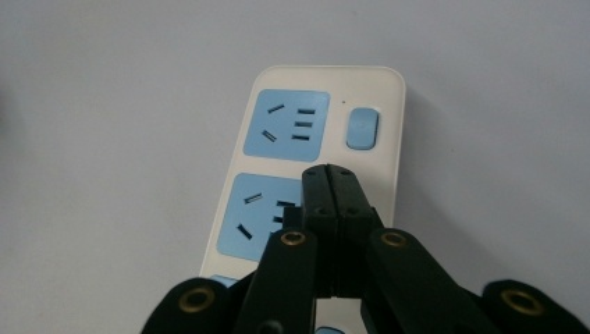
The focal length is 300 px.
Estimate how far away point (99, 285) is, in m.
0.161
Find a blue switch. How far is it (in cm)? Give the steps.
Location: (362, 128)
Opposite edges: (349, 127), (376, 130)
Apparent size = sqrt((376 - 349)^2 + (130 - 127)^2) = 27 px
Real size ≈ 1.1 cm
Distance = focal length * real size / apparent size = 300 * 1.1 / 27 = 12.2 cm
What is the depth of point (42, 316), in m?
0.164
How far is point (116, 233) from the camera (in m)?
0.170
